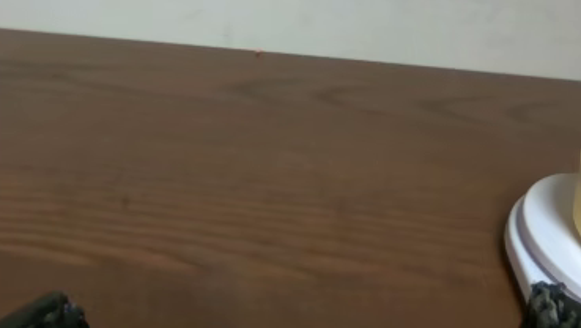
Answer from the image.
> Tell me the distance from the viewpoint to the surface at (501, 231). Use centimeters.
About 37.1 centimeters.
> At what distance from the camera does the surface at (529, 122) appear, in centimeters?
Looks like 51.7 centimeters.
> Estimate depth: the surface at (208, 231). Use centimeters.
I'd estimate 34.6 centimeters.
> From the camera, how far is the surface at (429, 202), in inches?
It's roughly 15.4 inches from the lens.
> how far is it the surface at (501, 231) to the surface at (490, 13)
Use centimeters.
Just about 31.4 centimeters.
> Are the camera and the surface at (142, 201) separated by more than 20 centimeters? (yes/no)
Yes.
